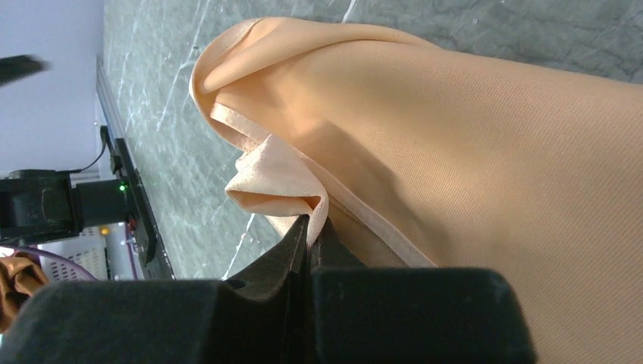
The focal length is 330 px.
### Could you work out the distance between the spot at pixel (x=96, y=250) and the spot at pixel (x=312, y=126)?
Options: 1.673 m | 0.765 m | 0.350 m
0.765 m

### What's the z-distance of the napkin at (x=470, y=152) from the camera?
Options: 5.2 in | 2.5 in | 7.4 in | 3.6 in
3.6 in

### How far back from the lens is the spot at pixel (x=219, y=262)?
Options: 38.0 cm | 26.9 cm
26.9 cm

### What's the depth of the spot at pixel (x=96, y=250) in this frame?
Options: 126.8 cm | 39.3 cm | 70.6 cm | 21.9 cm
70.6 cm

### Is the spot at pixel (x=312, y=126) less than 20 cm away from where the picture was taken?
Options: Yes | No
Yes

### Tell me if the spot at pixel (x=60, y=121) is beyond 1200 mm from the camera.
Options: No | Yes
No

